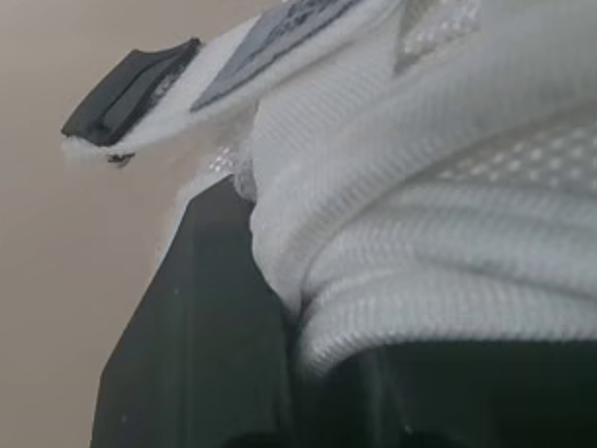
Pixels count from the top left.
For the point at <323, 94> versus the point at <126, 98>, closer to the camera is the point at <323, 94>.
For the point at <241, 357> versus the point at <278, 22>, closer to the camera is the point at <241, 357>.
In camera coordinates, the point at <421, 36> has a depth of 62 millimeters.
Along the camera's viewing axis, the point at <376, 18> is 66 millimeters out.
